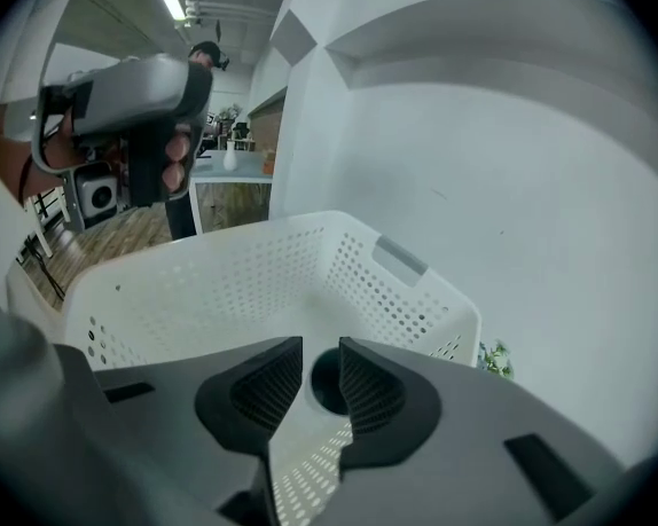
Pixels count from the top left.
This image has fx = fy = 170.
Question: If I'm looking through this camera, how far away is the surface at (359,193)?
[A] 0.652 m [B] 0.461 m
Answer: [A] 0.652 m

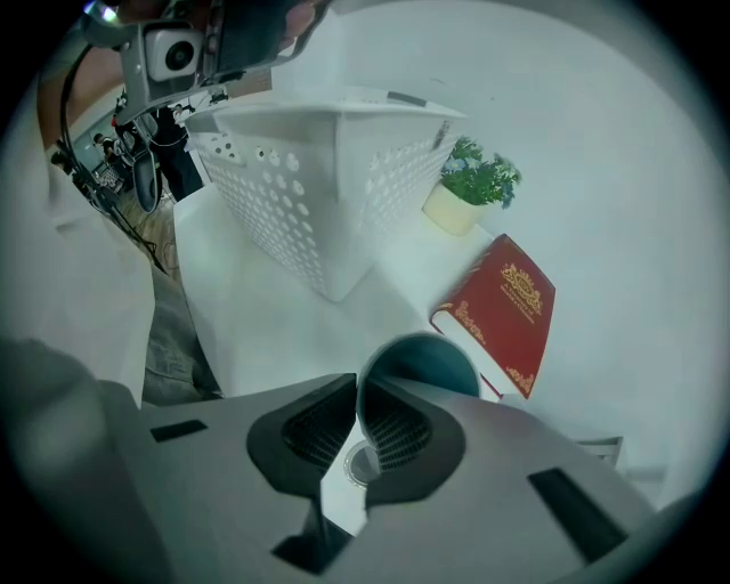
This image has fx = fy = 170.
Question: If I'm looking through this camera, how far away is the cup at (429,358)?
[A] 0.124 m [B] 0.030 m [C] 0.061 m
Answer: [A] 0.124 m

